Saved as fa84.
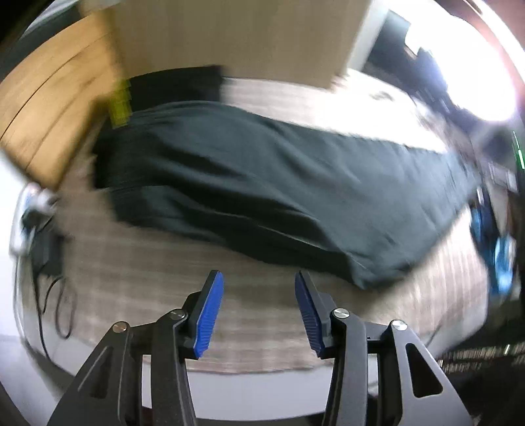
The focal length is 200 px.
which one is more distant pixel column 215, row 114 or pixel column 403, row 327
I'd go with pixel column 215, row 114.

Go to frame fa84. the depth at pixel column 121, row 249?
Around 9.7 in.

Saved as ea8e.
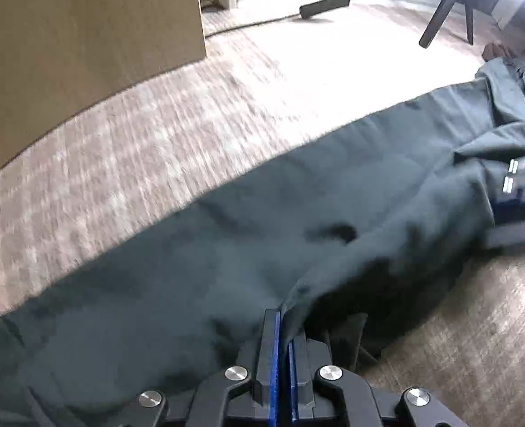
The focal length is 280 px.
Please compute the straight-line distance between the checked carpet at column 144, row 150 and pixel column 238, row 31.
Around 7.5 in, point to point.

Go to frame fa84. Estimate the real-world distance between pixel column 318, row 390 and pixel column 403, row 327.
Straight line: 9.2 in.

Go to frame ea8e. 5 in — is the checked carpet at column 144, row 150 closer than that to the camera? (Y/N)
N

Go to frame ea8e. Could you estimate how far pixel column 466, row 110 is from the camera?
Depth: 9.3 in.

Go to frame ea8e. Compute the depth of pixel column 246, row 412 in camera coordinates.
It's roughly 2.3 in from the lens.

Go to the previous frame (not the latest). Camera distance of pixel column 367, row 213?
Looks like 12.1 in.

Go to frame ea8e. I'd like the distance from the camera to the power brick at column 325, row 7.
Roughly 11.6 in.

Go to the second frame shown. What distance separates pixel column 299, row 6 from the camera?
Estimated at 11.6 in.

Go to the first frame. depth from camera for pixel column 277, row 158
The depth is 10.8 in.

